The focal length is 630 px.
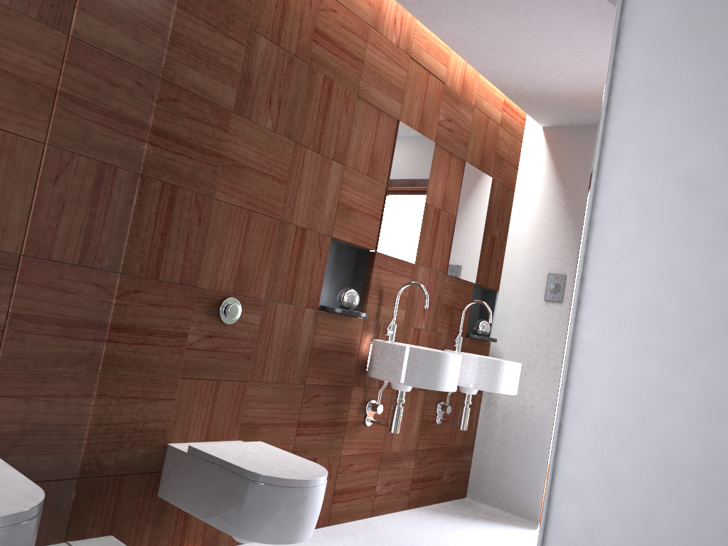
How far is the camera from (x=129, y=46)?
1924 millimetres

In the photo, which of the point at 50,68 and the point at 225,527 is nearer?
the point at 225,527

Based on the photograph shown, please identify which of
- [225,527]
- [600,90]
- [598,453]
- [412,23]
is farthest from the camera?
[225,527]

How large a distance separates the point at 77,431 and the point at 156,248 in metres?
0.60

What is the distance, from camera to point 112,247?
194 centimetres

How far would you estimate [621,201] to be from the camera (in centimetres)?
106

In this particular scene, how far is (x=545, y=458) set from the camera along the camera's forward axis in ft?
3.41

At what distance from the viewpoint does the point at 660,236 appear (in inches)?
39.7

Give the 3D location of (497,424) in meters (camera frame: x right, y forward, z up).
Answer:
(0.23, 1.10, -0.26)

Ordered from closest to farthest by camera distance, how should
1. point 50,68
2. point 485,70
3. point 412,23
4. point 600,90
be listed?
point 600,90 → point 485,70 → point 412,23 → point 50,68

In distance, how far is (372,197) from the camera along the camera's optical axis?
1372 mm

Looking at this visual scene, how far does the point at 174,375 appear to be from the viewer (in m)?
1.70

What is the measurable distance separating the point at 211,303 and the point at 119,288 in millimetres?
464

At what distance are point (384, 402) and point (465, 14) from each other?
81cm

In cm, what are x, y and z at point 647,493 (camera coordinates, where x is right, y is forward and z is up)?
(43, 96, -34)

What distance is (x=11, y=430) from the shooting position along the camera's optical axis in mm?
1755

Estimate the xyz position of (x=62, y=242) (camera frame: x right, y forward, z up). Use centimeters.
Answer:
(-87, 182, 9)

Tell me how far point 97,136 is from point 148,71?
0.91ft

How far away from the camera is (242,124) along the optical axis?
5.59 ft

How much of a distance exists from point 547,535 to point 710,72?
793 millimetres

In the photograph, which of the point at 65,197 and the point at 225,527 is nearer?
the point at 225,527

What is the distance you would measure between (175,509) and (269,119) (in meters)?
1.03

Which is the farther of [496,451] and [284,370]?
[284,370]
